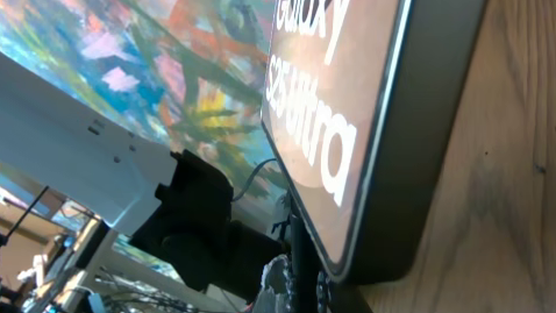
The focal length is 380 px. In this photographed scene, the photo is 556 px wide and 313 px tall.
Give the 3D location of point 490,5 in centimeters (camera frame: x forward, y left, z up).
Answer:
(37.9, -22.3, 15.9)

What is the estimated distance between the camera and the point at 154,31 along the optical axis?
3.322 ft

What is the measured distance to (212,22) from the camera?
920mm

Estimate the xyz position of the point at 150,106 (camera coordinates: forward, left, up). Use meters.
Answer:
(1.308, 0.434, 0.172)

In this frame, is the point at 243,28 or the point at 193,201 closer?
the point at 193,201

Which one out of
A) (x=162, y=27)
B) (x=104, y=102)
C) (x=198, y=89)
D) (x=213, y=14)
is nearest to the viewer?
(x=213, y=14)

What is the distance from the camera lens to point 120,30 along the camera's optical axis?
1.052m

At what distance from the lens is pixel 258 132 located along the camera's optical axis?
1.229 meters

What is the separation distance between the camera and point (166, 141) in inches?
57.80

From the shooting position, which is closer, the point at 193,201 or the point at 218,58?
the point at 193,201

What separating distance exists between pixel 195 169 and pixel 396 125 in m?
0.293

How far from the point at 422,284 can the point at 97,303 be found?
1.299 m

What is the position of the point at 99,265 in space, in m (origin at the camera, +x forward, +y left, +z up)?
(1.270, 0.584, -0.358)

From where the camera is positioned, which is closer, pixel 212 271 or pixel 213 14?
pixel 212 271

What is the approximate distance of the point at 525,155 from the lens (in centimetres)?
25.6

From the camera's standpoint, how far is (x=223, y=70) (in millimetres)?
1047

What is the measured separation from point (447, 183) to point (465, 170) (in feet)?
0.059

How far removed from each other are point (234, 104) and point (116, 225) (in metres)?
0.898

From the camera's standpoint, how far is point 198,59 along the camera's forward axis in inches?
41.17

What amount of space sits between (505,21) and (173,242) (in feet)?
1.188

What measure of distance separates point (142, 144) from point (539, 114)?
0.304 meters

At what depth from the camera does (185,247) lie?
30.6 centimetres

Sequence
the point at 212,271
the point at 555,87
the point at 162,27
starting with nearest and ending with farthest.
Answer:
the point at 555,87, the point at 212,271, the point at 162,27
